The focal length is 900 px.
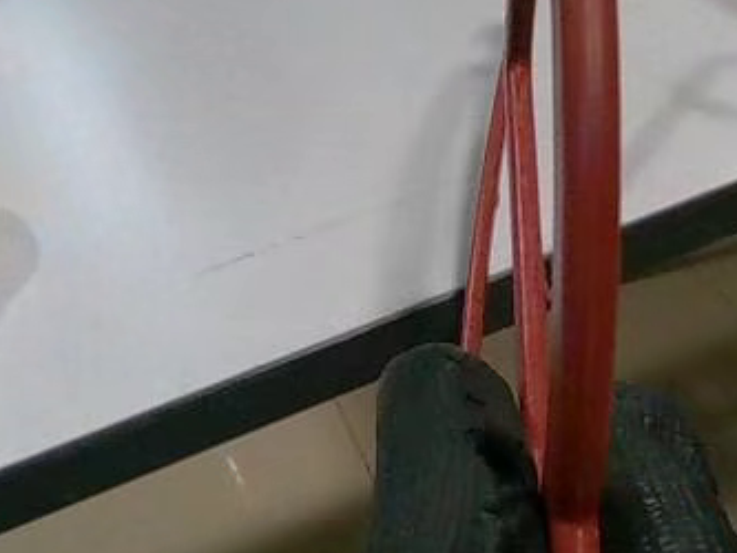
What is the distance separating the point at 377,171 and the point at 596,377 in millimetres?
184

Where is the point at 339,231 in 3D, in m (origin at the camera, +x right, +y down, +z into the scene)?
(-0.007, -0.011, 0.225)

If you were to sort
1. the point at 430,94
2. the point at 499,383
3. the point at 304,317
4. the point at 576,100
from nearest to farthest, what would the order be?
the point at 576,100, the point at 499,383, the point at 304,317, the point at 430,94

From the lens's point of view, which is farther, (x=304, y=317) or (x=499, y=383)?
(x=304, y=317)

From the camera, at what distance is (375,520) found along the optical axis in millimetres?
66

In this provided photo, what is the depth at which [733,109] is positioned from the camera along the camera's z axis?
0.233m

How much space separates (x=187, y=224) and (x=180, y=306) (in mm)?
35

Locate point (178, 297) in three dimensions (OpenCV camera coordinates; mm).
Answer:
(-44, 5, 216)

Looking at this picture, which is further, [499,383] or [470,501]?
[499,383]

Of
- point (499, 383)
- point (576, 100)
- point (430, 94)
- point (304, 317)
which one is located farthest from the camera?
point (430, 94)

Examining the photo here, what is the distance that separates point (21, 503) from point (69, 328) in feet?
0.144

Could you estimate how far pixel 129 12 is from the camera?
378 millimetres

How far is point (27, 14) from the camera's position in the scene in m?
0.397

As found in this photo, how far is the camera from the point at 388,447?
0.236 ft

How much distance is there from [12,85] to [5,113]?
2.5 cm

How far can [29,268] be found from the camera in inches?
9.32

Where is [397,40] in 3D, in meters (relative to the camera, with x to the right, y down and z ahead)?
(0.010, -0.079, 0.307)

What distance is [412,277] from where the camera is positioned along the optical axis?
0.670 ft

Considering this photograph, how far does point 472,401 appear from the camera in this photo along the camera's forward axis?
0.240ft

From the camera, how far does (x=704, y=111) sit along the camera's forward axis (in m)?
0.235

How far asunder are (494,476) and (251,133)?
0.222 metres

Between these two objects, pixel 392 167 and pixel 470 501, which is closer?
pixel 470 501

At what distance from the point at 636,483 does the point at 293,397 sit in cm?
13.4
